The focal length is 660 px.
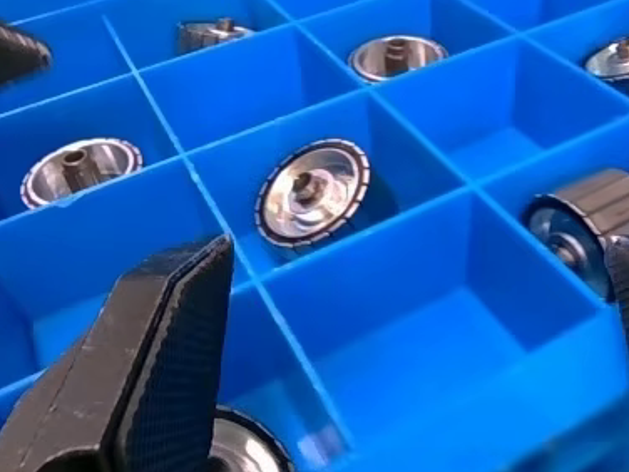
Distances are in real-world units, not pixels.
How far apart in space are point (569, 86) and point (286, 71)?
9.2 cm

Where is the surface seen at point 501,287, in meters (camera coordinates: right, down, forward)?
(0.046, 0.012, 0.160)

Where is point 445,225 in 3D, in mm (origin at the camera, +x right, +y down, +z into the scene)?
(32, -3, 158)

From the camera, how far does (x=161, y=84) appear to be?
206 millimetres

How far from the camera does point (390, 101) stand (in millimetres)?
193

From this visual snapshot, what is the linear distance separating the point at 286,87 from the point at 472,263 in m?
0.095

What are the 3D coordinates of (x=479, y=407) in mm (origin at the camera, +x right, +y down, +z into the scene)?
(24, 25, 96)

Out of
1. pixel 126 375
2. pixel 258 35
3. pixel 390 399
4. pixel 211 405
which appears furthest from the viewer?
pixel 258 35

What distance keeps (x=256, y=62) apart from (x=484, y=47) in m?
0.074

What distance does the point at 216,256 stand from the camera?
0.305 ft

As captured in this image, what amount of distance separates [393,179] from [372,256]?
41 mm

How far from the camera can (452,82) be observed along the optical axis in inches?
7.86

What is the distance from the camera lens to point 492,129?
217 mm

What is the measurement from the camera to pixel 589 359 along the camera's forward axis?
0.099m

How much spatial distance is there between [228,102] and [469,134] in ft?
0.264

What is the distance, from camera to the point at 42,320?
178mm

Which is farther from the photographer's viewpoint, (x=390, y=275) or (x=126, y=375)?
(x=390, y=275)

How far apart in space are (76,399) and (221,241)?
0.127ft

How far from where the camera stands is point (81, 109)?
0.198 m

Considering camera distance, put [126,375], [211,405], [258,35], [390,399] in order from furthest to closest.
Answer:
[258,35], [390,399], [211,405], [126,375]

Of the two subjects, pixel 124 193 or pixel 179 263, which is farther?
pixel 124 193

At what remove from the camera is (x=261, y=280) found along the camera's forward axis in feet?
0.467

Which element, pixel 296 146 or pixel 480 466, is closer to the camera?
pixel 480 466
